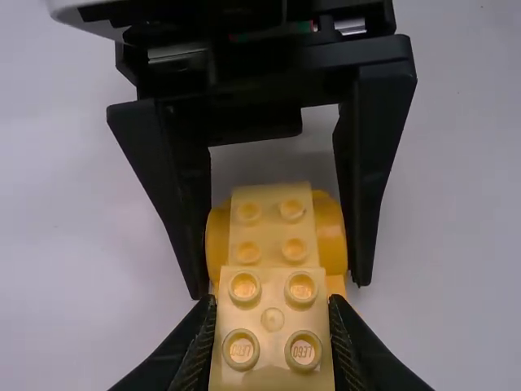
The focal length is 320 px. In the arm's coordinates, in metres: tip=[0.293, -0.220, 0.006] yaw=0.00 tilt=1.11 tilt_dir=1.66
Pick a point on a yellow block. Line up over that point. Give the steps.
Yellow block: pixel (272, 345)
Where the gripper would land: (269, 314)
Gap right in the picture ~ 0.002 m
Gap up in the picture ~ -0.010 m
Picture right, in the arm's axes = (cos(yaw), sin(yaw)) = (cos(0.00), sin(0.00)) = (1.000, 0.000)
Picture up, in the arm's axes = (-sin(yaw), cos(yaw)) = (0.000, 1.000)
Move = gap right * picture right + gap up * picture up = 0.002 * (1.000, 0.000) + (-0.010) * (0.000, 1.000) = (0.002, -0.010) m
New position = tip + move = (0.293, -0.220) + (0.002, -0.010) = (0.295, -0.230) m
Distance to move = sqrt(0.002**2 + (-0.010)**2) = 0.010 m
Lined up before the move (within 0.02 m)? 0.010 < 0.02, so yes
